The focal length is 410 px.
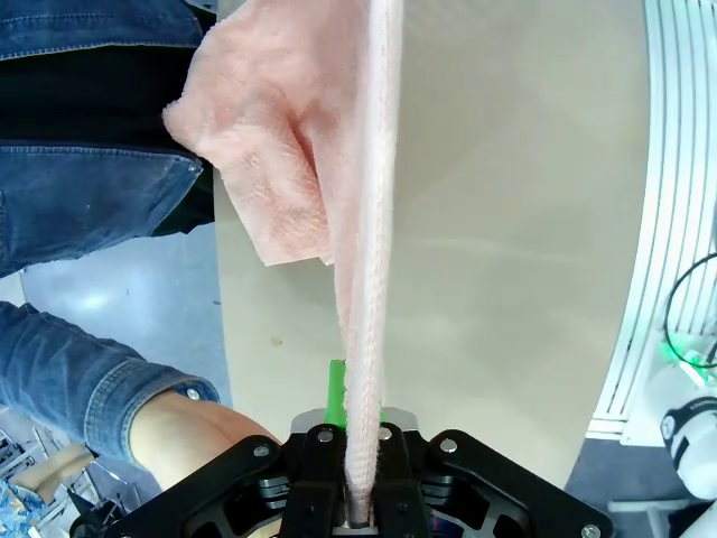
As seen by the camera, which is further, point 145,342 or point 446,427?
point 145,342

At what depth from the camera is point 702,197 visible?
1.593ft

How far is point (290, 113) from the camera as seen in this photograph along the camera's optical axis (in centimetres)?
51.3

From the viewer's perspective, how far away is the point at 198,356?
1900 mm

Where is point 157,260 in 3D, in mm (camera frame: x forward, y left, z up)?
(1815, 969, 73)

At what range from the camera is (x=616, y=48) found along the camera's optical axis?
0.367 meters

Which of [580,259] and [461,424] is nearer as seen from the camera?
[580,259]

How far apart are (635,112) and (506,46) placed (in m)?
0.178

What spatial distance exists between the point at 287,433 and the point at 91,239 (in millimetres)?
459

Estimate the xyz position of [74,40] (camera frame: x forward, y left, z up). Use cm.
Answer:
(31.7, 31.3, 26.0)

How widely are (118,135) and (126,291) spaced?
1.833 metres

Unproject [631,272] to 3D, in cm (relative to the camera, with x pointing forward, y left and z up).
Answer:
(43.8, -35.0, 0.3)

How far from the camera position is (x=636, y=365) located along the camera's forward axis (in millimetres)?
596

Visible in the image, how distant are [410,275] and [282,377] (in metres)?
0.279

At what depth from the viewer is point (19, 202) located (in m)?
0.308

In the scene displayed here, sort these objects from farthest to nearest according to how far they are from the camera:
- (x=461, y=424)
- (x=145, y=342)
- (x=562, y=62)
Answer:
(x=145, y=342) > (x=461, y=424) > (x=562, y=62)

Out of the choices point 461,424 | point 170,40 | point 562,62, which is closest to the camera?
point 562,62

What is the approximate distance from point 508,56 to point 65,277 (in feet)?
8.846

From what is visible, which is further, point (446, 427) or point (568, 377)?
point (446, 427)

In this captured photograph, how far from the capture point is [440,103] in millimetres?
459

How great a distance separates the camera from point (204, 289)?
1.765 metres

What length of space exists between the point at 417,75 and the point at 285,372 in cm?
48.3

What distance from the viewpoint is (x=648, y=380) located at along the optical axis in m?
0.587
